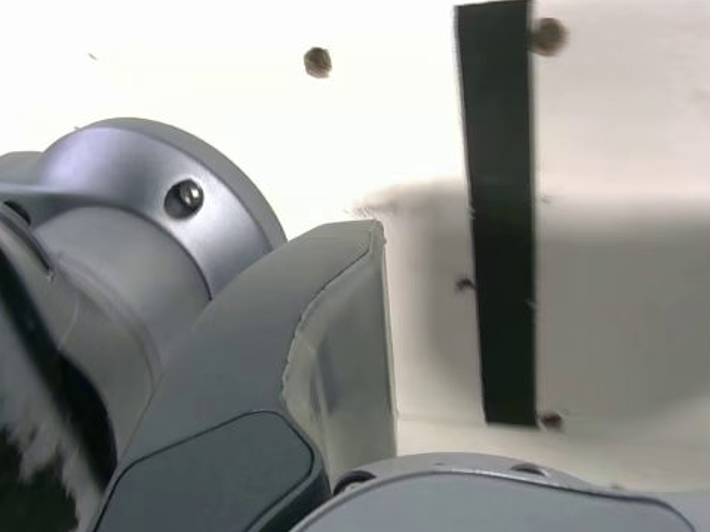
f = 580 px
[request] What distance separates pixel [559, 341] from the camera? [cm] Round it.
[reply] 19cm
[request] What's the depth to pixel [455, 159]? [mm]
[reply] 172mm
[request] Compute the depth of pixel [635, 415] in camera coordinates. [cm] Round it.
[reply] 20cm
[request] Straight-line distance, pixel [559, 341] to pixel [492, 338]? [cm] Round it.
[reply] 2cm
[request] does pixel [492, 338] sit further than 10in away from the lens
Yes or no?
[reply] no
